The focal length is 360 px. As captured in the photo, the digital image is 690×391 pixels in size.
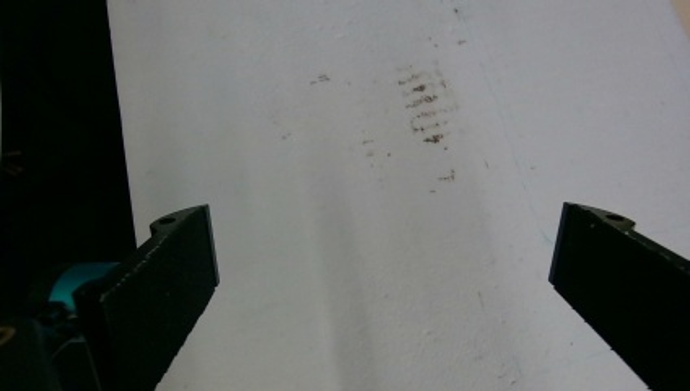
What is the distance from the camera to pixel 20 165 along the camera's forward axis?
31.0 cm

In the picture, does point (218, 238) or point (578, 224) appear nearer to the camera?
point (578, 224)

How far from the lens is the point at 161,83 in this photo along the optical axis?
11.02 inches

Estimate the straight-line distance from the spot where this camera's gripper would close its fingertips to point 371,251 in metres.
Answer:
0.15

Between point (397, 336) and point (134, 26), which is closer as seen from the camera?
point (397, 336)

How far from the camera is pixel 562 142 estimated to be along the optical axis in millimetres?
291

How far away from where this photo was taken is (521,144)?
0.29m

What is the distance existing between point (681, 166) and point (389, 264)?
0.853ft

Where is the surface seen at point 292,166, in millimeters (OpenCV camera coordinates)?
(-40, -21, 272)

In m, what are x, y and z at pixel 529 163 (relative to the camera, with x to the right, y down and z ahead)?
(0.150, -0.025, 0.285)

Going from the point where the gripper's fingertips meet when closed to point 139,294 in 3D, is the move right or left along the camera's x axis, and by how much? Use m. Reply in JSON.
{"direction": "left", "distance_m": 0.048}

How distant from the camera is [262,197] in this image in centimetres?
26.6

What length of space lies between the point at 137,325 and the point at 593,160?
335 mm

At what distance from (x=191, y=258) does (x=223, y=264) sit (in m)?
0.18

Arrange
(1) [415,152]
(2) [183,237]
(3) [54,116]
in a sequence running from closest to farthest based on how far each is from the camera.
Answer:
(2) [183,237] < (1) [415,152] < (3) [54,116]

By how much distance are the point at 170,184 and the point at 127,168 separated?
35 mm

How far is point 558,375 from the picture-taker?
0.25m

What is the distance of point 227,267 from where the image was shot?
0.831 ft

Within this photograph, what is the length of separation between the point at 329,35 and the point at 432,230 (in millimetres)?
182

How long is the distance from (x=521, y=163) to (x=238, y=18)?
0.862ft

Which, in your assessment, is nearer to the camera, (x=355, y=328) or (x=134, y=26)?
(x=355, y=328)

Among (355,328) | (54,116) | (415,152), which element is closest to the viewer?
(355,328)

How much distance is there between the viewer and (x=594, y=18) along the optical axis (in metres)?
0.32

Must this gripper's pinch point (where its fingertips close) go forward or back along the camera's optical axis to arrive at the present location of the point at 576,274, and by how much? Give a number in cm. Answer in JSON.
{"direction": "back", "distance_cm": 2.4}

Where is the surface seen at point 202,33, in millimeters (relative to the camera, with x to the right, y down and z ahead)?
(-117, -134, 291)

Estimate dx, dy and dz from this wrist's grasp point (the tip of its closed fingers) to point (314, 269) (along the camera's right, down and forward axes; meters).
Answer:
(-0.030, 0.048, 0.145)

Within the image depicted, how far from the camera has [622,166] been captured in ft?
0.95
